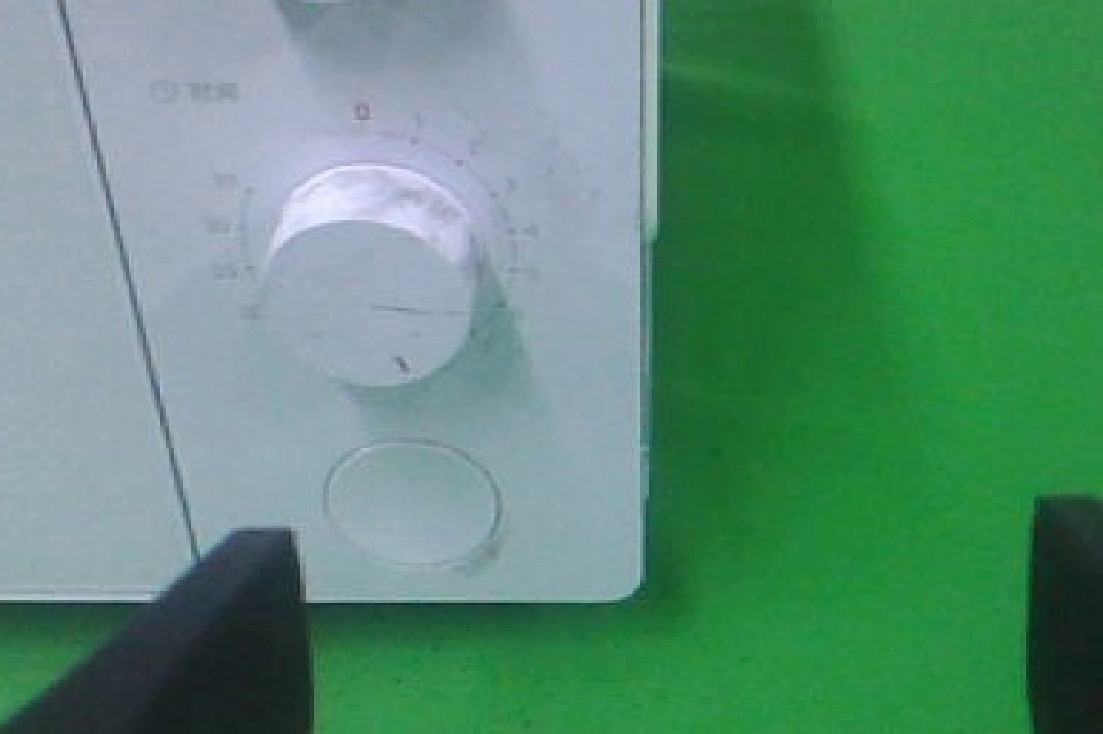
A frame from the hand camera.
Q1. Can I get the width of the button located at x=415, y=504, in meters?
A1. Just about 0.036 m.

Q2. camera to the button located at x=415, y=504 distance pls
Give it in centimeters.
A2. 28.7 cm.

